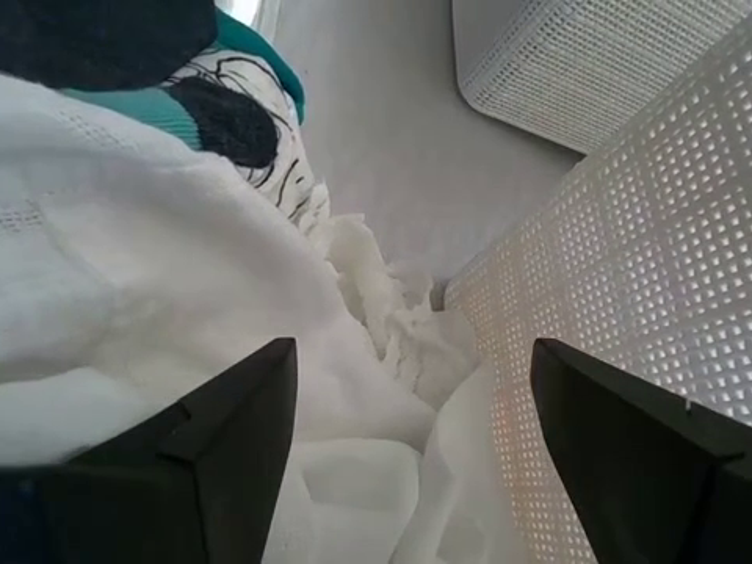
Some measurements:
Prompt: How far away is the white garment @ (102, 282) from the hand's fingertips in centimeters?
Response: 6.6 centimeters.

